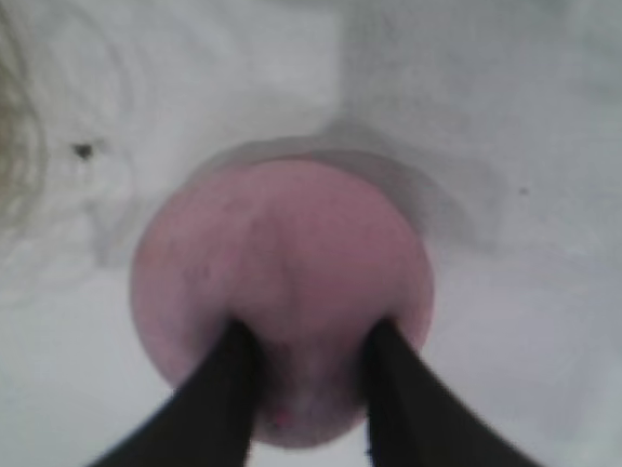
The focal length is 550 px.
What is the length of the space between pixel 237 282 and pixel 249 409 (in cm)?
2.7

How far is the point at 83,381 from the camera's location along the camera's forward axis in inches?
7.58

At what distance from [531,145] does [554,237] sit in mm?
26

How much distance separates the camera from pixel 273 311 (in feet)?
0.388

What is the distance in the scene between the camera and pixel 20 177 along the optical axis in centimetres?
16.1

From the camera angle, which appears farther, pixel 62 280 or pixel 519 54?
pixel 62 280

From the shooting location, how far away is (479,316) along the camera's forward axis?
16.0 centimetres

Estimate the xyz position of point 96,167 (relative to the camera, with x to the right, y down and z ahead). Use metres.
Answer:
(-0.061, -0.019, 0.158)

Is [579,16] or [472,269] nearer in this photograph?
[579,16]

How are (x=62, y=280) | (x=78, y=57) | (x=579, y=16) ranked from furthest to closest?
(x=62, y=280) → (x=78, y=57) → (x=579, y=16)

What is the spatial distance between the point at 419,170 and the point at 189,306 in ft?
0.221

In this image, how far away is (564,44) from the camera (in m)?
0.128

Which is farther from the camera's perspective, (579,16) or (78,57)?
(78,57)

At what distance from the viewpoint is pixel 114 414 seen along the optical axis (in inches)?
7.75

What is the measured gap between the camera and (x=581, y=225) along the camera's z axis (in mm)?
144

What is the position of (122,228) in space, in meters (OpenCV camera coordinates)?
(-0.055, -0.001, 0.164)

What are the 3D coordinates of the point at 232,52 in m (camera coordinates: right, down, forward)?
(-0.020, -0.046, 0.139)

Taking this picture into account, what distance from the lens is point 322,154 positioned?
14.6 cm

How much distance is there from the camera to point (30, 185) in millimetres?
163

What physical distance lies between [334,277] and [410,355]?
0.024m

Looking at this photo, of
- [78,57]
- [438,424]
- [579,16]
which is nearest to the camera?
[438,424]

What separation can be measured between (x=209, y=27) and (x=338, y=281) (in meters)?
0.071
